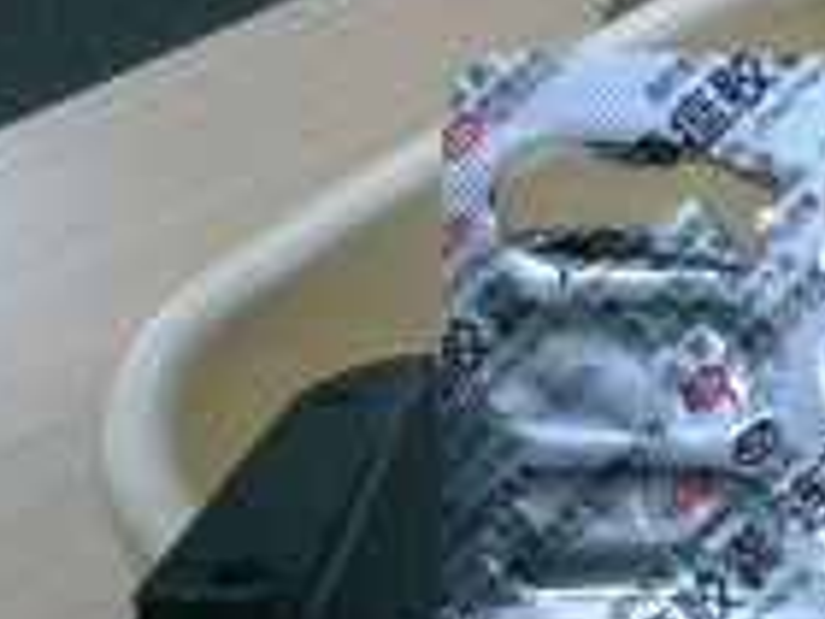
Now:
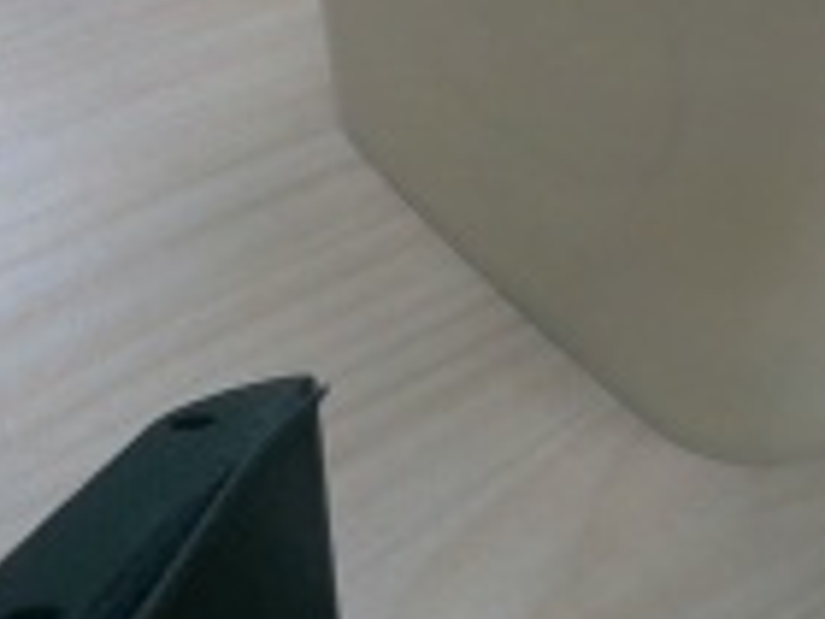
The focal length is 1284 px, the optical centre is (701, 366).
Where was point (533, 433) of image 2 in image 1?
out of view
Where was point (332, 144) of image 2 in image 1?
out of view
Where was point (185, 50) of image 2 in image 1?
out of view
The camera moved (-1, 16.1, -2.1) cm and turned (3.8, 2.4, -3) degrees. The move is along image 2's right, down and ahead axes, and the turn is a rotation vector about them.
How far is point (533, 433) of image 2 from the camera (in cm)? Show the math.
Match in image 1: out of view, so can't triangulate
Depth by eye ≈ 23.6 cm
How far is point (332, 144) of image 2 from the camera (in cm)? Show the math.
Match in image 1: out of view, so can't triangulate
Depth by eye ≈ 27.4 cm
